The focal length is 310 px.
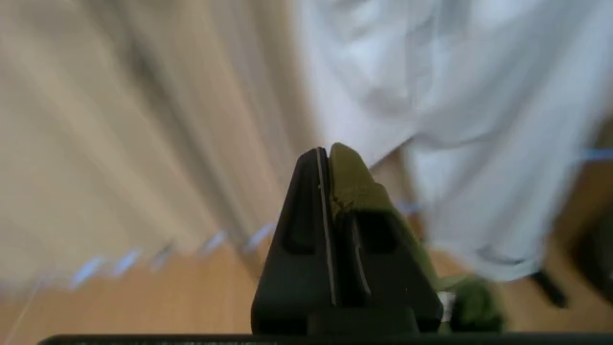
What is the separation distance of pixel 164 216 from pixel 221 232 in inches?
7.93

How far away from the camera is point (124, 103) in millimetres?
738

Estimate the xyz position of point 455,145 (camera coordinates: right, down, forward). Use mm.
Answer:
(252, -44, 515)

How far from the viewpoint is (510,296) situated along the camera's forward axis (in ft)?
2.778

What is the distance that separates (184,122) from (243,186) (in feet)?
0.934

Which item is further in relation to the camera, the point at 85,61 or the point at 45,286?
the point at 45,286

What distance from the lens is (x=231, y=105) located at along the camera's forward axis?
768 millimetres

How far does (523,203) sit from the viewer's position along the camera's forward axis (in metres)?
0.484

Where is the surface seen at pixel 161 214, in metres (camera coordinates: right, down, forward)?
(-0.455, 0.136, 1.007)

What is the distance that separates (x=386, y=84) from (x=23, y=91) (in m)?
0.785

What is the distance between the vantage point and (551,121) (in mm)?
382

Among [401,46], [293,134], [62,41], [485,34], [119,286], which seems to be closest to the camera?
[485,34]

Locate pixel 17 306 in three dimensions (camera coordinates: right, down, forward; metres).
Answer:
(-1.066, 0.504, 1.168)

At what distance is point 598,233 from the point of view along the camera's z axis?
869 mm

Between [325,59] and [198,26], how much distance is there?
10.77 inches

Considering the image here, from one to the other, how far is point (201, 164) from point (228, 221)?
0.266 meters

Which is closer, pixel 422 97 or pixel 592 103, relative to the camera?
pixel 592 103

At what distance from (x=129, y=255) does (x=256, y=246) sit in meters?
0.474

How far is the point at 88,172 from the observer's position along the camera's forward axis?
2.845ft

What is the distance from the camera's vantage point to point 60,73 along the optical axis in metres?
0.645

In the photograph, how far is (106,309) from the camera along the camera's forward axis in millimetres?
1080

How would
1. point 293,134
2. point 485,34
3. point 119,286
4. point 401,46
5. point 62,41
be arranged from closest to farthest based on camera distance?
point 485,34, point 401,46, point 62,41, point 293,134, point 119,286

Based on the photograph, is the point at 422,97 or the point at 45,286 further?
the point at 45,286
